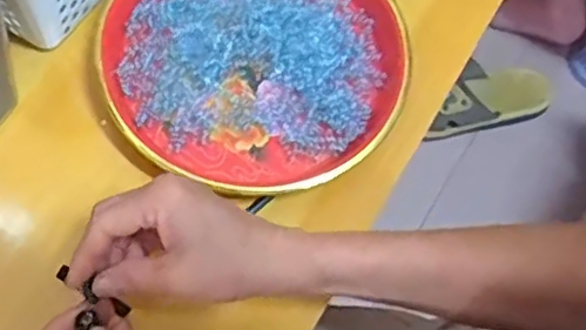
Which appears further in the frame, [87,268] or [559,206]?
[559,206]

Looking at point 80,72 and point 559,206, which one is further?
point 559,206

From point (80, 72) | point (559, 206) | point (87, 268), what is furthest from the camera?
point (559, 206)

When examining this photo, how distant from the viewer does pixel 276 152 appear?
49.5cm

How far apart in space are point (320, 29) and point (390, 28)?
5.4cm

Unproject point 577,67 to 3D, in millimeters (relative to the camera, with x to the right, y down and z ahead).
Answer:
(446, -156, 1169)

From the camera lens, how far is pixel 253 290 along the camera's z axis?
14.83 inches

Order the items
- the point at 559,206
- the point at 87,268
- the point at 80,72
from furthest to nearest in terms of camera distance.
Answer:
the point at 559,206 → the point at 80,72 → the point at 87,268

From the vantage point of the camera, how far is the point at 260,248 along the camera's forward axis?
371 millimetres

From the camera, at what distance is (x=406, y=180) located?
1.241 meters

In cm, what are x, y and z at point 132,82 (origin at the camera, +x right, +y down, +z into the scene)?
(-11.9, -6.1, 49.6)

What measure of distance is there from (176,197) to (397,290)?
0.132 metres

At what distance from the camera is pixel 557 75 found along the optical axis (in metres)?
1.188

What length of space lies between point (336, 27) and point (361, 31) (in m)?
0.022

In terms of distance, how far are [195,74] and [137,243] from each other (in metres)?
0.149

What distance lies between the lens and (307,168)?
49.5 centimetres

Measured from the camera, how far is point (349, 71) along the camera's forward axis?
0.517m

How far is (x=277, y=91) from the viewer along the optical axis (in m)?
0.509

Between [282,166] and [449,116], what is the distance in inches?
24.65

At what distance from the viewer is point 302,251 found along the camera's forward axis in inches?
14.83

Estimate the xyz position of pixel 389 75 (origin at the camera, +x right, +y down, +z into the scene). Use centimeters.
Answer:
(6.9, -6.6, 52.6)

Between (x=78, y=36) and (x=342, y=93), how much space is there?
0.204 m
